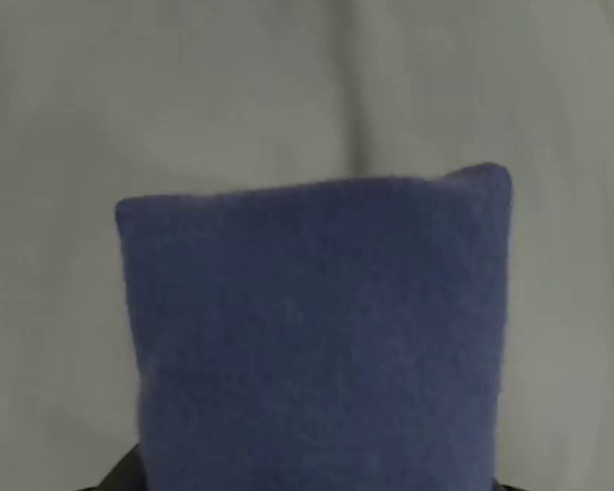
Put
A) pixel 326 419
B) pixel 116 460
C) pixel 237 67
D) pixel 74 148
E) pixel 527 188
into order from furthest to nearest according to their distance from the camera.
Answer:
pixel 527 188 → pixel 237 67 → pixel 74 148 → pixel 116 460 → pixel 326 419

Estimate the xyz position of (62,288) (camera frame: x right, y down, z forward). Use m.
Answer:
(-0.114, 0.022, 0.170)

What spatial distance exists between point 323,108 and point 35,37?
18.2 centimetres

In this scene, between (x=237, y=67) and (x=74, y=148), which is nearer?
(x=74, y=148)

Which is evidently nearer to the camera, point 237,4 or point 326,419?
point 326,419

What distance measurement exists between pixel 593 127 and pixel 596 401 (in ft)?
0.87

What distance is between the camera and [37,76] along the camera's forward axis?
0.18m

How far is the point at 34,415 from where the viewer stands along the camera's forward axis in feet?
0.50

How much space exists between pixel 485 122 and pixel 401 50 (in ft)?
0.27

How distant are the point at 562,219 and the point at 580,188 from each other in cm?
5.0

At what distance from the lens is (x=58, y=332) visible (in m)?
0.17

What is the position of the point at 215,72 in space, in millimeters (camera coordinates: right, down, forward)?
(-53, -99, 218)

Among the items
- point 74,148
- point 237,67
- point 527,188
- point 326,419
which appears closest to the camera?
point 326,419

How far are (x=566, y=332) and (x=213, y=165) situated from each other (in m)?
0.27

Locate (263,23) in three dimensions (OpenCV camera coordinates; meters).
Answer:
(-0.027, -0.143, 0.237)

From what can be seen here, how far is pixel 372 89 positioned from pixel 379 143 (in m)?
0.04

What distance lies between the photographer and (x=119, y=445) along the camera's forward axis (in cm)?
16.4

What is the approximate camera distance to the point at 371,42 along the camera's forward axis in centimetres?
26.3

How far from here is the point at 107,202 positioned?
185 mm

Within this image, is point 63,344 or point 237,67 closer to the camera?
point 63,344

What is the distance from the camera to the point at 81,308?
171 mm

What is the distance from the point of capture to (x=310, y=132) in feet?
0.75

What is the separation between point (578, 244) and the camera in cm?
29.0
